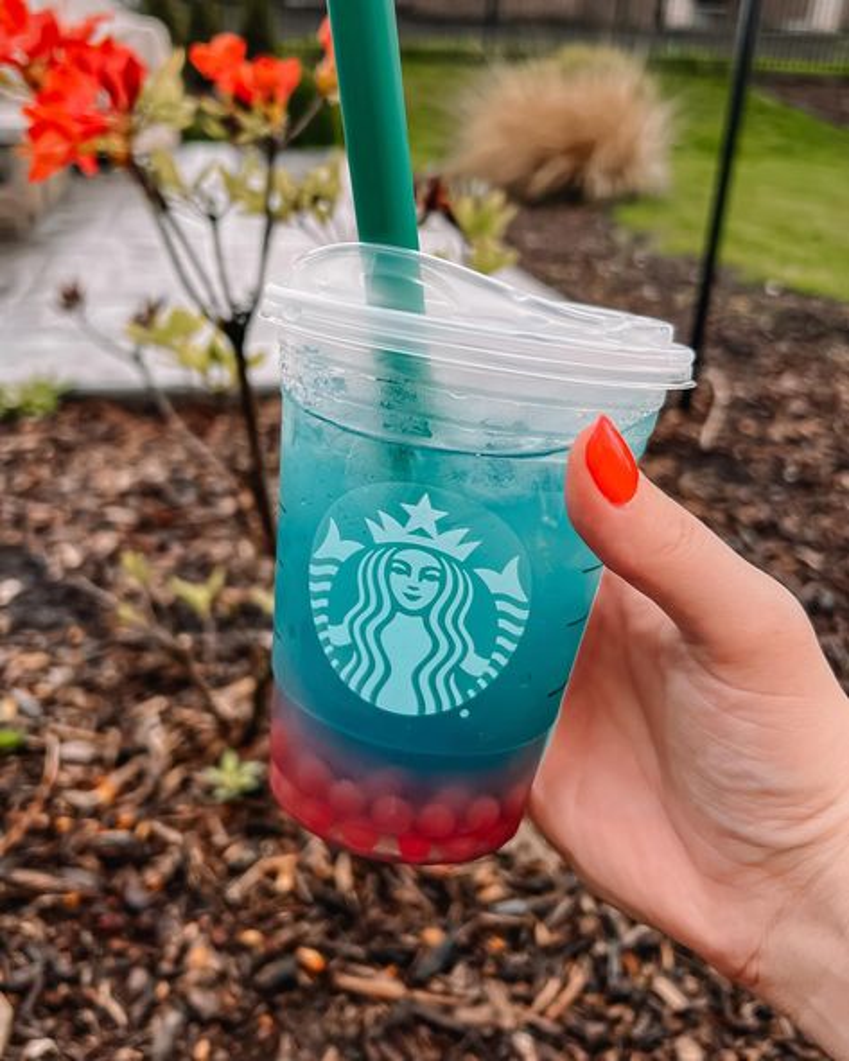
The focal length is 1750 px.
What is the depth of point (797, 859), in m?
0.460
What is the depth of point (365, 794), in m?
0.429
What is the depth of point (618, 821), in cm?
49.3
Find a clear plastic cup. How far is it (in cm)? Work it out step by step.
Position in the image: (431, 541)
Endpoints: (393, 859), (469, 271)
Apparent span = √((469 - 393)² + (859 - 271)²) = 593 px
True span ≈ 13.5 cm
Depth = focal length × true span / apparent span = 1750 × 13.5 / 593 = 39.8 cm
